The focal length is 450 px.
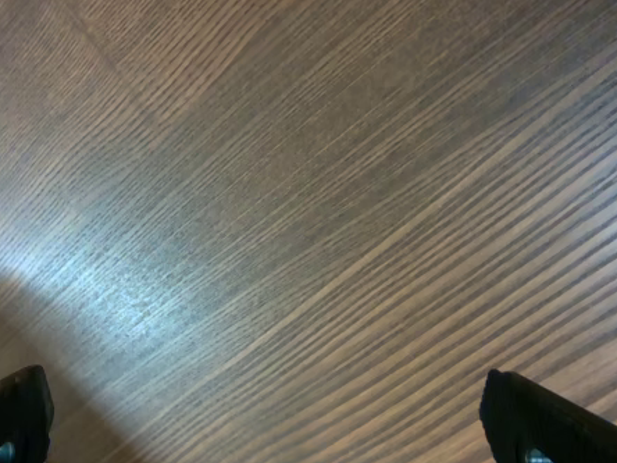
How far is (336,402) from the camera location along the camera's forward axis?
25.7 centimetres

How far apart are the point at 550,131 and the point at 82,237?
0.841 feet

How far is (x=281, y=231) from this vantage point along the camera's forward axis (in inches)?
9.52

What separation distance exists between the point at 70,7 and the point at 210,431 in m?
0.258

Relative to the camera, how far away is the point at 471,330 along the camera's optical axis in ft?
0.779

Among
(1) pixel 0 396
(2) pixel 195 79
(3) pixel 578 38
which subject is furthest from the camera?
(2) pixel 195 79

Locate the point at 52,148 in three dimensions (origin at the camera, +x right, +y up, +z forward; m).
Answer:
(-0.150, 0.049, 0.253)

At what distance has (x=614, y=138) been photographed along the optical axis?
0.689 feet

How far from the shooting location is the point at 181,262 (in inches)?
10.01

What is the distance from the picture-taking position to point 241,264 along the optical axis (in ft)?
0.817

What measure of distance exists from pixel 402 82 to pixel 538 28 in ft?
0.204

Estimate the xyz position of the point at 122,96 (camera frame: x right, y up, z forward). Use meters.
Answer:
(-0.102, 0.074, 0.240)

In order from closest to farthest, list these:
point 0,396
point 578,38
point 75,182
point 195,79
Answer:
point 0,396 → point 578,38 → point 195,79 → point 75,182

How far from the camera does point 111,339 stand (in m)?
0.272

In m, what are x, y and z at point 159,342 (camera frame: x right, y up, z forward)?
(-0.090, -0.067, 0.267)

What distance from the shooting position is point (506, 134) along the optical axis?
21.6cm

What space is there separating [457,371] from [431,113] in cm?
13.4

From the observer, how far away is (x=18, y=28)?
0.242 meters

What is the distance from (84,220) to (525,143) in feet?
0.790

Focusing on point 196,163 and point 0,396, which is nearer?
point 0,396

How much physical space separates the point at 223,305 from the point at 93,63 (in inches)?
6.02

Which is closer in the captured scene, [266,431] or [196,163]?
[196,163]

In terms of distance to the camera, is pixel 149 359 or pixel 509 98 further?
pixel 149 359
